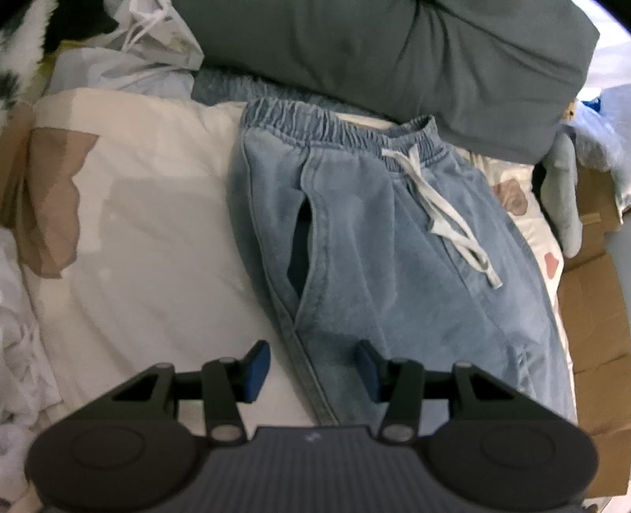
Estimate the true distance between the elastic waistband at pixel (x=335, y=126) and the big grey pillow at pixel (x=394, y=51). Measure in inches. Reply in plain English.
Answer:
Between the elastic waistband at pixel (x=335, y=126) and the big grey pillow at pixel (x=394, y=51), the distance is 6.3 in.
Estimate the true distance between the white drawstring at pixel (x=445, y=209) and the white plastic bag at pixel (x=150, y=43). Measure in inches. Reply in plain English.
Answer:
Between the white drawstring at pixel (x=445, y=209) and the white plastic bag at pixel (x=150, y=43), the distance is 13.4 in.
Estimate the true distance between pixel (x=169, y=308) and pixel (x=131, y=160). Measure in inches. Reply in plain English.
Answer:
Between pixel (x=169, y=308) and pixel (x=131, y=160), the distance is 3.7 in.
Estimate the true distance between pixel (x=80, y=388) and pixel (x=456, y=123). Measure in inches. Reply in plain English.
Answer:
Between pixel (x=80, y=388) and pixel (x=456, y=123), the distance is 20.7 in.
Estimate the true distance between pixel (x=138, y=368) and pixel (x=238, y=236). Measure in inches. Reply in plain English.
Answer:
Between pixel (x=138, y=368) and pixel (x=238, y=236), the distance is 4.0 in.
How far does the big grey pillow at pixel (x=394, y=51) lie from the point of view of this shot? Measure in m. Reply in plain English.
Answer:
The big grey pillow at pixel (x=394, y=51) has a depth from the camera of 0.256 m.
